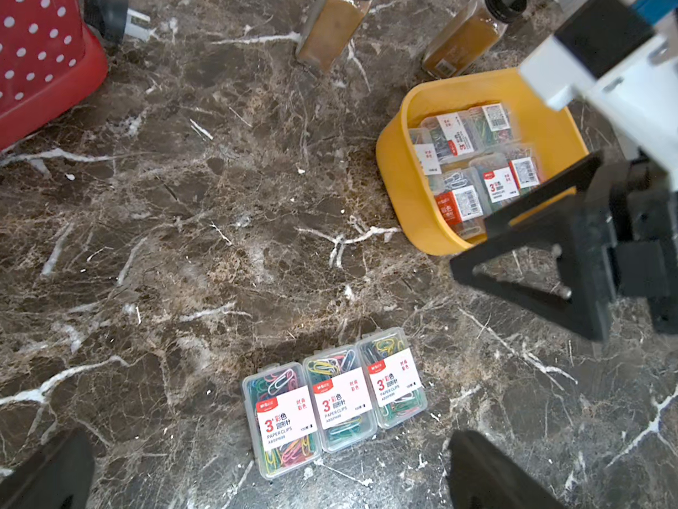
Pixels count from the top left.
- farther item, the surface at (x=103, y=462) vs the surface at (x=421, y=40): The surface at (x=421, y=40).
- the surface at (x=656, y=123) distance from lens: 20.1 cm.
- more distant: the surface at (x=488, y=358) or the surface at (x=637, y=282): The surface at (x=488, y=358).
